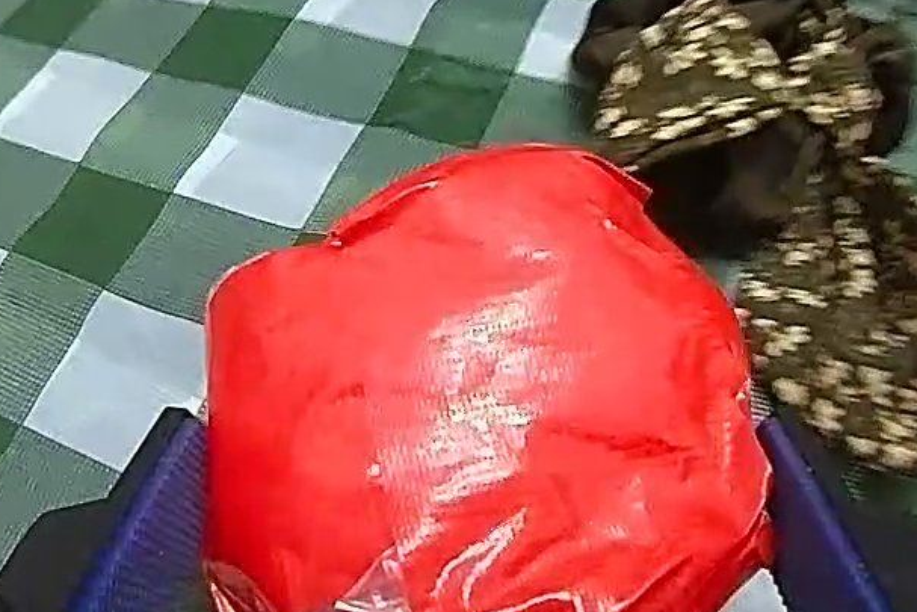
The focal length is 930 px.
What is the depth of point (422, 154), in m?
0.199
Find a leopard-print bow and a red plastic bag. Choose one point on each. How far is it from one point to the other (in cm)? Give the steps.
Leopard-print bow: at (883, 325), depth ≈ 15.0 cm
Red plastic bag: at (481, 413), depth ≈ 10.3 cm
Offset across the image ≈ 6.9 cm
Depth offset = 15.0 - 10.3 = 4.7 cm
Straight-line distance = √(offset across the image² + depth offset²) = √(6.9² + 4.7²) = 8.3 cm
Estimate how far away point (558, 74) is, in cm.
21.7
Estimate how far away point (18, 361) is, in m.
0.162
